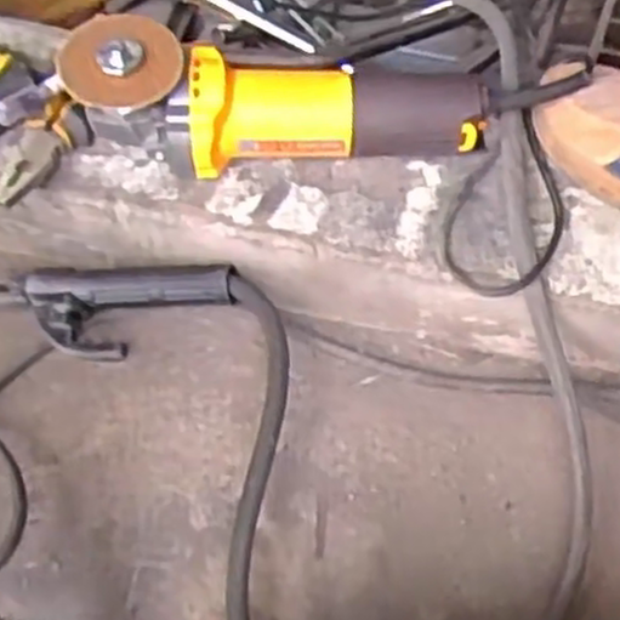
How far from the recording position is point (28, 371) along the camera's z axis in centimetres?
71.4

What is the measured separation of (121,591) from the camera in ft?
2.10

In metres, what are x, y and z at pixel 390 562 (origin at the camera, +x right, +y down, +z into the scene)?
(0.055, 0.172, 0.644)

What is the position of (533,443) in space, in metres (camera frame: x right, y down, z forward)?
(0.160, 0.096, 0.674)

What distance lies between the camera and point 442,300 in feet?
2.16

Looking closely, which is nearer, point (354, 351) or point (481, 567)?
point (481, 567)

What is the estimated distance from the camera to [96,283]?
27.51 inches

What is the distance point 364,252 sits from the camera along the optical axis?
64.4 centimetres

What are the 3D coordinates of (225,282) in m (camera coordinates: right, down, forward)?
(-0.060, -0.020, 0.675)

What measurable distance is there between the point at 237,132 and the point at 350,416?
0.718 feet

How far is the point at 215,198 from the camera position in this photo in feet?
2.18

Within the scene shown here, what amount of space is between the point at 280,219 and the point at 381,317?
114mm

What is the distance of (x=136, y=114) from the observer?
1.994ft

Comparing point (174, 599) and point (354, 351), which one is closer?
point (174, 599)

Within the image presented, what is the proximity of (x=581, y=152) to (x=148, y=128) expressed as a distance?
0.953 feet

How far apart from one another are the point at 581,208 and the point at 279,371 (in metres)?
0.24

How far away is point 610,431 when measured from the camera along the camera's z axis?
0.67 metres

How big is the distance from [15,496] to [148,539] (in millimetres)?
97

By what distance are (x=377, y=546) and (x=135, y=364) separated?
0.23 m

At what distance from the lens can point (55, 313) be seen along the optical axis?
69.9 cm
